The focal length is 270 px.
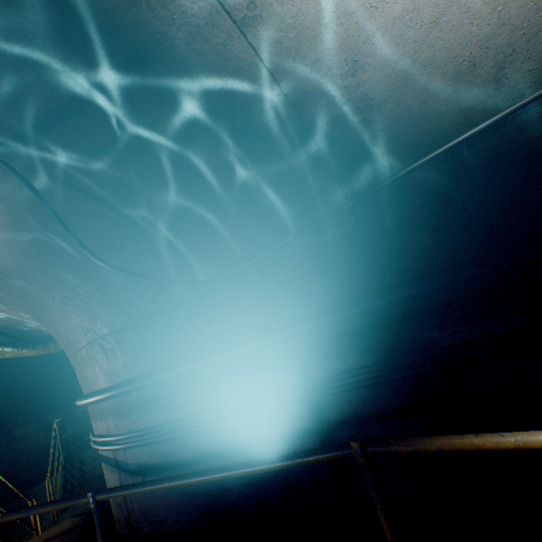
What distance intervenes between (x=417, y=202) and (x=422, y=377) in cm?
133

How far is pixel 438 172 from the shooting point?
6.16 feet

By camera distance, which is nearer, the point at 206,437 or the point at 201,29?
the point at 201,29

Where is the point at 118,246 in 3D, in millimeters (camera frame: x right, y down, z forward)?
(-1479, -235, 2637)

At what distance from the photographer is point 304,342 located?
242 cm

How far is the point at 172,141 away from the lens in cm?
213

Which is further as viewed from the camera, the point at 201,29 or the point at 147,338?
the point at 147,338

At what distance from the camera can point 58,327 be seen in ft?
11.3

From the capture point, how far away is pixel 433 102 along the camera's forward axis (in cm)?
174

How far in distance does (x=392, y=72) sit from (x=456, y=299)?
159 centimetres

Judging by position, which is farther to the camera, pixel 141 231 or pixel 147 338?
pixel 147 338

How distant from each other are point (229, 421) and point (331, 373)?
107cm

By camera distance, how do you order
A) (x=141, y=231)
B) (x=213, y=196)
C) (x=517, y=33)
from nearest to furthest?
1. (x=517, y=33)
2. (x=213, y=196)
3. (x=141, y=231)

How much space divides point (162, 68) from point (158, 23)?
0.75ft

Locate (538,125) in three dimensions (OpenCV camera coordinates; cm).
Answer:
(157, -85, 159)

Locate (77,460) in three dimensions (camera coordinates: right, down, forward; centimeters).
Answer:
(-549, 537, 770)

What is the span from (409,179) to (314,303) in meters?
1.21

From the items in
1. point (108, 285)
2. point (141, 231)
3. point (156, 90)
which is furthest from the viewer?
point (108, 285)

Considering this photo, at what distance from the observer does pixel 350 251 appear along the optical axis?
227cm

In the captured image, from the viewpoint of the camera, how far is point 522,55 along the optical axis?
4.97ft

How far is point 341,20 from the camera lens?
1.63 metres

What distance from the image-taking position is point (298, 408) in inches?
95.3

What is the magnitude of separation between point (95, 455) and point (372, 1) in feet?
36.0
